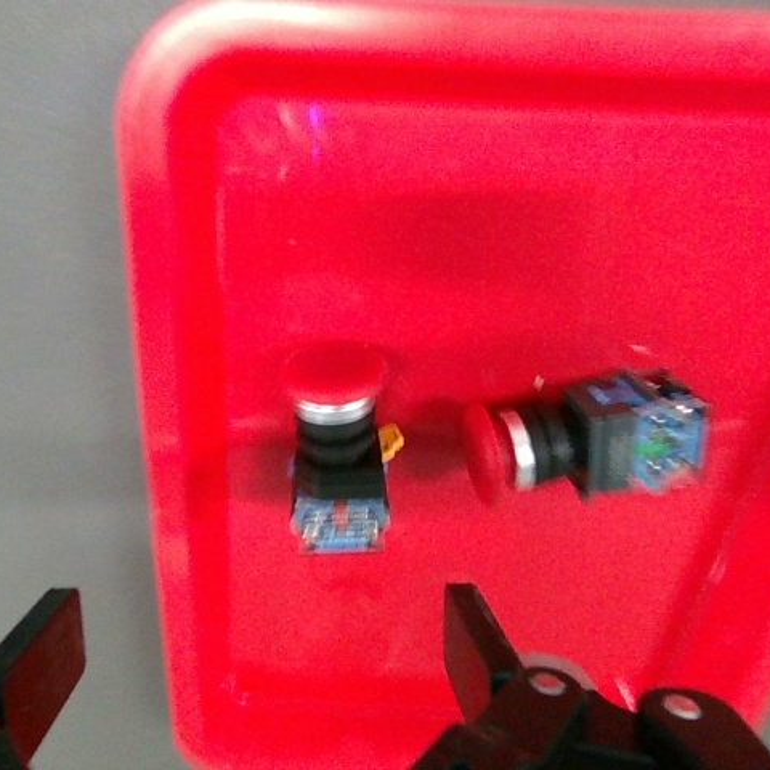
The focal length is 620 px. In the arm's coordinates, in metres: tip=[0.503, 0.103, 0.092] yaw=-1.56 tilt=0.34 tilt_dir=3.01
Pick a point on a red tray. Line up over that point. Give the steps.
Red tray: pixel (504, 196)
Spot straight below the gripper: (287, 465)
Gap right in the image ≈ 0.076 m
Gap up in the image ≈ 0.096 m
Image right, in the arm's axes = (cos(yaw), sin(yaw)) = (cos(-1.56), sin(-1.56)) = (0.011, -1.000)
Image up, in the arm's axes = (-sin(yaw), cos(yaw)) = (1.000, 0.011)
Move = gap right * image right + gap up * image up = 0.076 * (0.011, -1.000) + 0.096 * (1.000, 0.011) = (0.097, -0.075) m
New position = tip + move = (0.503, 0.103) + (0.097, -0.075) = (0.600, 0.028) m
Distance to move = sqrt(0.097^2 + (-0.075)^2) = 0.123 m
Lined up before the move (within 0.02 m)? 0.123 >= 0.02, so no
